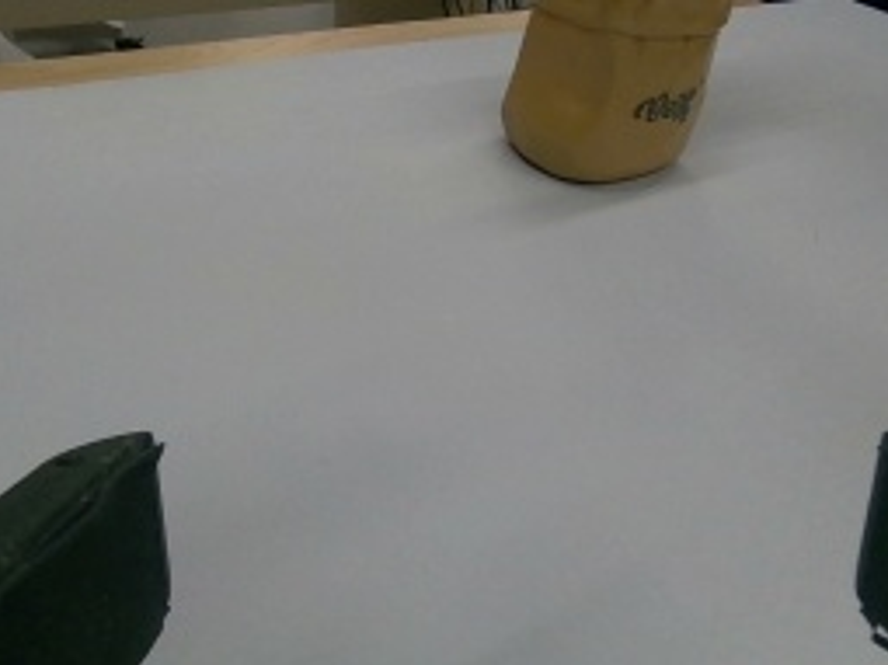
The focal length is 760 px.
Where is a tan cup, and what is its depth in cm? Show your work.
Location: (604, 95)
Edge pixels: (510, 90), (701, 90)
Span in pixels = 701 - 510 = 191 px
Physical span ≈ 7.8 cm
Depth = focal length * physical span / span in pixels = 760 * 7.8 / 191 = 31.0 cm
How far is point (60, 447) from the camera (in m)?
0.19
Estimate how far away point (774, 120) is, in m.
0.40
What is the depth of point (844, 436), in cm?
21.5
